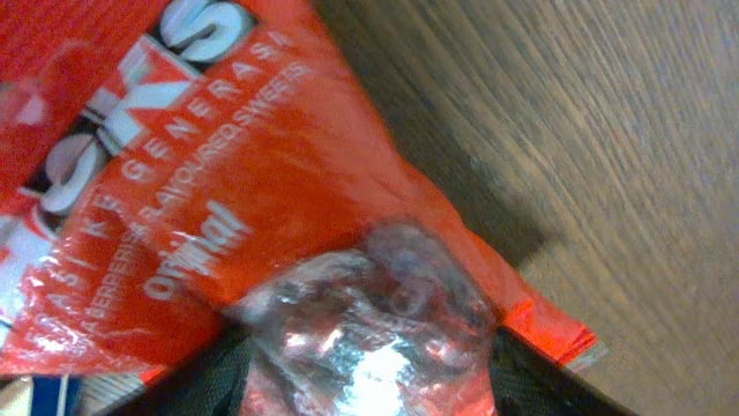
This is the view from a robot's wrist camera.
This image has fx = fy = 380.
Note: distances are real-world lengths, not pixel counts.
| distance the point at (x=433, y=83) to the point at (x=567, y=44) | 4.5 centimetres |
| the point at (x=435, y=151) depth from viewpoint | 11.5 centimetres |
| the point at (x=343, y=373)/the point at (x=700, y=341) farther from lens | The point at (x=700, y=341) |
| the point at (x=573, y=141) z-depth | 12.5 centimetres |
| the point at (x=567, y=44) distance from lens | 11.4 centimetres |
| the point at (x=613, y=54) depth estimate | 11.9 centimetres |
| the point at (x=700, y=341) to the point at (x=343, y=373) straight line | 18.6 centimetres |
